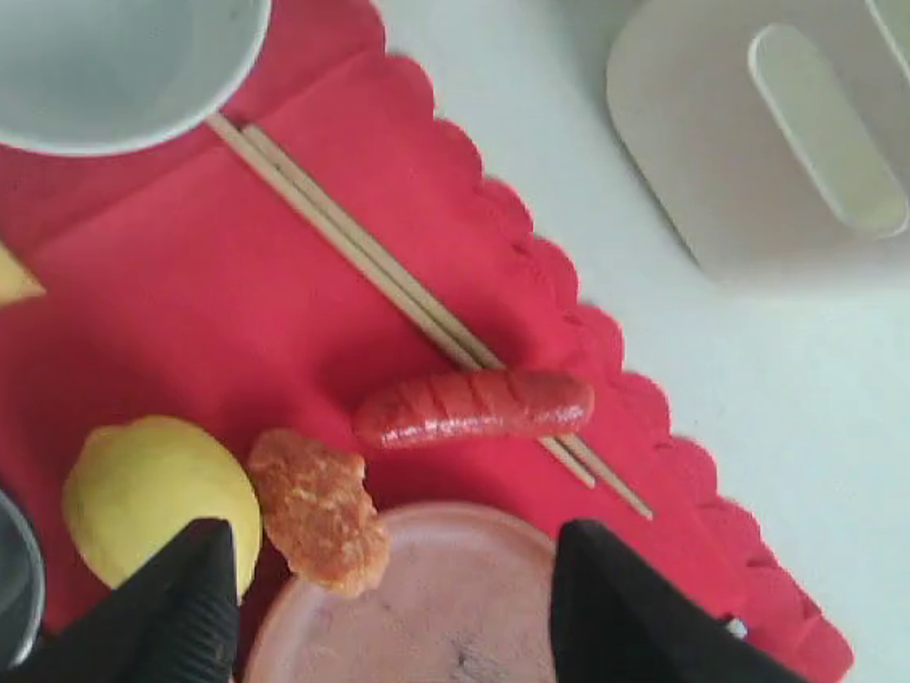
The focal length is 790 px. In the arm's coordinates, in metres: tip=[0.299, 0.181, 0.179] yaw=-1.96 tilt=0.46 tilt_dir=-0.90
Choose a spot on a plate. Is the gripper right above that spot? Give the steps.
Plate: at (427, 661)
Going straight down, the gripper lands at: (274, 465)
Error right in the image ≈ 0.063 m
Error up in the image ≈ -0.078 m
Image right, in the arm's axes = (cos(yaw), sin(yaw)) = (cos(-1.96), sin(-1.96)) = (-0.379, -0.925)
Image up, in the arm's axes = (-sin(yaw), cos(yaw)) = (0.925, -0.379)
Move = error right × image right + error up × image up = 0.063 × (-0.379, -0.925) + (-0.078) × (0.925, -0.379) = (-0.096, -0.029) m
New position = tip + move = (0.299, 0.181) + (-0.096, -0.029) = (0.203, 0.152) m
Length of the move = √((-0.096)² + (-0.029)²) = 0.100 m
Lined up (within 0.02 m)? 0.100 ≥ 0.02, so no
